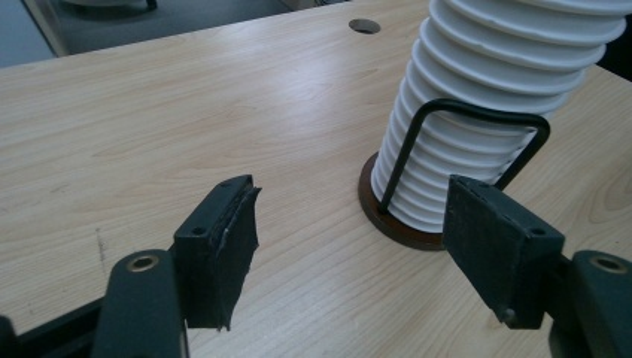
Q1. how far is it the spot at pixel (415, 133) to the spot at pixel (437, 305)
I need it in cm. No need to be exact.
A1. 12 cm

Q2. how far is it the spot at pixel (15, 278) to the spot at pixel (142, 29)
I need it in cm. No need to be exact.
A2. 163 cm

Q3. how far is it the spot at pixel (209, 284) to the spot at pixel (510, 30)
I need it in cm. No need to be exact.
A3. 15 cm

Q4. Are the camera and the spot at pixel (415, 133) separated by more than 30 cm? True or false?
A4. false

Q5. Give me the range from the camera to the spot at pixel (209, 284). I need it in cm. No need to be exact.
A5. 7 cm

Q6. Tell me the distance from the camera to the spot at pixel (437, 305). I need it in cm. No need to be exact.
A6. 22 cm

